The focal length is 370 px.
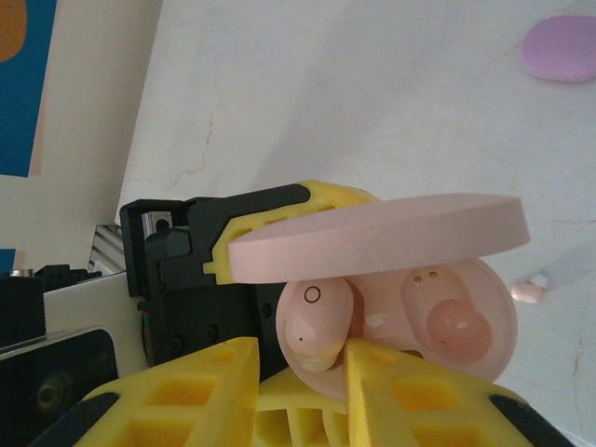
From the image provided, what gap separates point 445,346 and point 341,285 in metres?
0.028

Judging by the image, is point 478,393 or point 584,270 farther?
point 584,270

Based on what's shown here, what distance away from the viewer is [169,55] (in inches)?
23.10

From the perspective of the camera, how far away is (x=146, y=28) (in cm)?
65.3

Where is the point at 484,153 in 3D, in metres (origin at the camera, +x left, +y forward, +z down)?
(-0.163, 0.315, -0.061)

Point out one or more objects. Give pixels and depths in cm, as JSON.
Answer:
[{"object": "pink earbud", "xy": [314, 331], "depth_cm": 8.5}, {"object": "purple case", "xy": [559, 48], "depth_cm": 26.7}]

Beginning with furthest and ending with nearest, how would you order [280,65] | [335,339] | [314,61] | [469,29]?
[280,65] > [314,61] > [469,29] > [335,339]

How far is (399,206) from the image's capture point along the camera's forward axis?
0.084m

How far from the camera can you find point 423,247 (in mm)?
71

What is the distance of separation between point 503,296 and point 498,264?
251 mm

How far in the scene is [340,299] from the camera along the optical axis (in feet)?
0.286

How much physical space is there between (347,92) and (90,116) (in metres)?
0.475

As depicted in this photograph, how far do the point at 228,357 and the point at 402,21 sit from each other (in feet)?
1.261

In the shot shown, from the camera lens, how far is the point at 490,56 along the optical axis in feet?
1.033

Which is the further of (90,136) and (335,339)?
(90,136)

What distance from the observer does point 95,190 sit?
675 millimetres

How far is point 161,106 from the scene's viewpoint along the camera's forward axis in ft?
1.954

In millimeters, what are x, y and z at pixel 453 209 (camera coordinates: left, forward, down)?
(-31, 71, -3)
